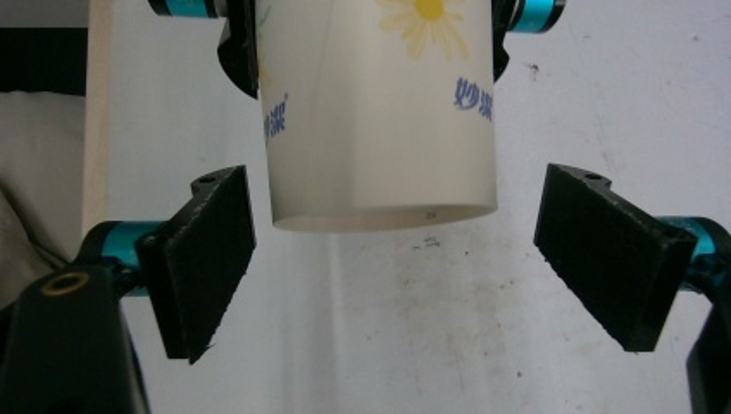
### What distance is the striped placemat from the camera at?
Striped placemat not visible.

### Find the paper cup. Give the pixel, then the depth in cm.
column 380, row 121, 7.3 cm

### How far into the scene is pixel column 704, row 183, counting from the camera?
About 25.6 cm.

